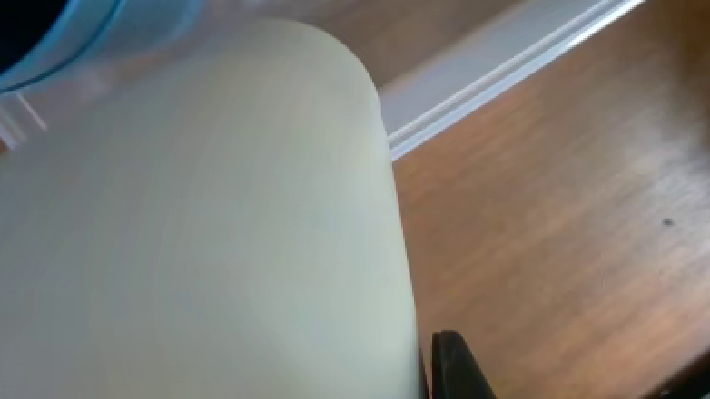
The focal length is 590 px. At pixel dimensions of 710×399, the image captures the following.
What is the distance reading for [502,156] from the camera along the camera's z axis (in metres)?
0.347

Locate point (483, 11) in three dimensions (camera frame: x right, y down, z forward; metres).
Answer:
(0.074, -0.108, 0.324)

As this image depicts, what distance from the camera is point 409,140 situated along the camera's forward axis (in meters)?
0.239

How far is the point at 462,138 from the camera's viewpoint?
1.125ft

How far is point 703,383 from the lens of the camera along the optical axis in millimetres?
382

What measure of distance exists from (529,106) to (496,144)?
0.030 m

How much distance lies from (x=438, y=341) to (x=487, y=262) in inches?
11.18

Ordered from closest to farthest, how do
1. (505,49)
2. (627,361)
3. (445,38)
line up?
(505,49), (445,38), (627,361)

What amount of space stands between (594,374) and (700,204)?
133 millimetres

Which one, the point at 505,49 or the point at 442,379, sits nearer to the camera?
the point at 442,379

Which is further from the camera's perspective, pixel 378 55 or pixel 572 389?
pixel 572 389

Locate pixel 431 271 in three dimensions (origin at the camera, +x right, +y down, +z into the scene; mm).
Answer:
(47, 44, 363)

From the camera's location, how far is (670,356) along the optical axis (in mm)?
387

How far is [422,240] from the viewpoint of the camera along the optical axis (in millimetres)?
358

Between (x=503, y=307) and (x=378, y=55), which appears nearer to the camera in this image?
(x=378, y=55)

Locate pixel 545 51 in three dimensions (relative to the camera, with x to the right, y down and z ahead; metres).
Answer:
(0.079, -0.061, 0.232)

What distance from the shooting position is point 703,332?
0.384 m

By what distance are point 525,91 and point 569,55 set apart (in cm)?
3.4

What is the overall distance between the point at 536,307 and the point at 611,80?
0.493ft

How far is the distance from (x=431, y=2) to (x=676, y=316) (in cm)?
26.4

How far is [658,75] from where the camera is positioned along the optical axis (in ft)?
1.109

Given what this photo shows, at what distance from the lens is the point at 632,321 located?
14.91 inches

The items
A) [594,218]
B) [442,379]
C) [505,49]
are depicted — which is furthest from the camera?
[594,218]
